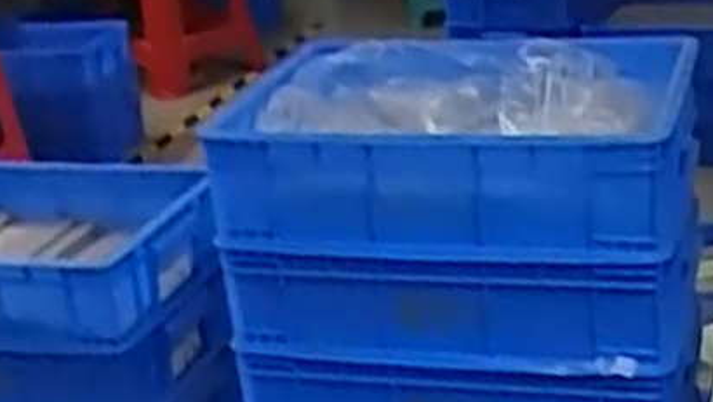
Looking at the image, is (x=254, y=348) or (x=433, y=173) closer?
(x=433, y=173)

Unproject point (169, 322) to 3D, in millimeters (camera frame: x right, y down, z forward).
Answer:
(-216, 140, 1595)

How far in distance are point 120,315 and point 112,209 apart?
0.820 ft

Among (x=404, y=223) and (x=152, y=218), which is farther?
(x=152, y=218)

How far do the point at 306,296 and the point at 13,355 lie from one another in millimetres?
462

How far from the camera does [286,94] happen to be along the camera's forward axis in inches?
52.28

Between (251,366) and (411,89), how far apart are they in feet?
1.03

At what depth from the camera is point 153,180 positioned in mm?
1701

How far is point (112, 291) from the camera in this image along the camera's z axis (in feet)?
4.91

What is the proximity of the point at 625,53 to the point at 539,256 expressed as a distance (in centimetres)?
32.0

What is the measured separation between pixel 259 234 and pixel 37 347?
17.00 inches

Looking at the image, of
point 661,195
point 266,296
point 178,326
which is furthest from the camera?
point 178,326

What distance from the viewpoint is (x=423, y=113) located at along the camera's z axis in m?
1.30

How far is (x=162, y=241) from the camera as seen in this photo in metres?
1.62

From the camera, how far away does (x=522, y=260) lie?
1129 millimetres

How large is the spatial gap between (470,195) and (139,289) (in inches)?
20.50

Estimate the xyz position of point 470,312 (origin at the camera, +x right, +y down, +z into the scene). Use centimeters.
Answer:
(9.8, 9.6, 117.3)

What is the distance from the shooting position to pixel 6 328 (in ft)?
4.96

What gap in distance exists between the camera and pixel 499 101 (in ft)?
4.22

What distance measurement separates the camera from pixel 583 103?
1.15 m

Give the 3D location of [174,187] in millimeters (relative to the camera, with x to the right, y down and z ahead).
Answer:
(-223, -17, 1698)

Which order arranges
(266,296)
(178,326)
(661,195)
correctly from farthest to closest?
(178,326), (266,296), (661,195)

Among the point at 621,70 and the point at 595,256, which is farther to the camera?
the point at 621,70
